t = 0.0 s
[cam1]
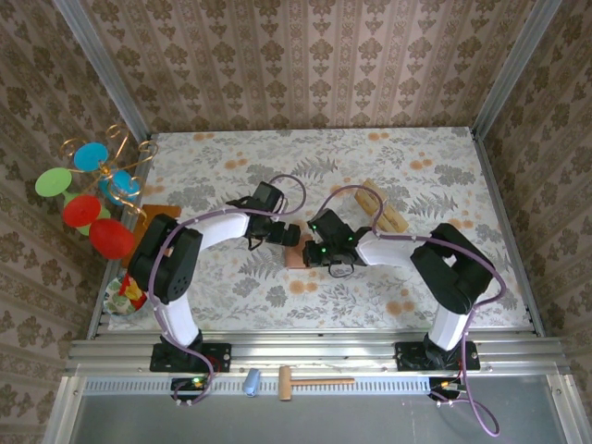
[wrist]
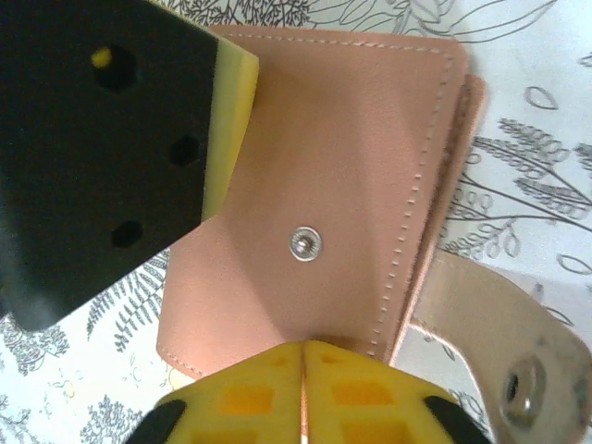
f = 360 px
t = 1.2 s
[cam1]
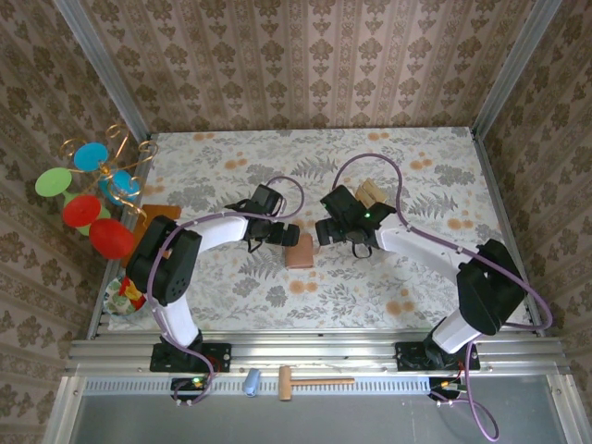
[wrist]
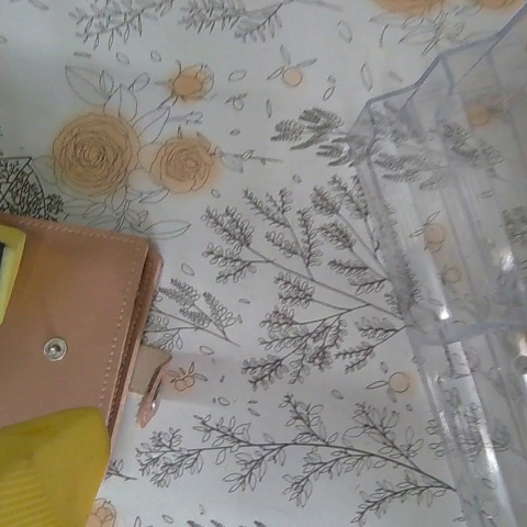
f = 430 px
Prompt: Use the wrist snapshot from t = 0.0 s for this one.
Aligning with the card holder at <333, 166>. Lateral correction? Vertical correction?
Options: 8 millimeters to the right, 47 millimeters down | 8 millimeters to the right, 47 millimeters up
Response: 8 millimeters to the right, 47 millimeters up

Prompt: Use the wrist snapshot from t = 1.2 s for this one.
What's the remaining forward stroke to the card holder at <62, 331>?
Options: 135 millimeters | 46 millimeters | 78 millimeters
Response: 78 millimeters

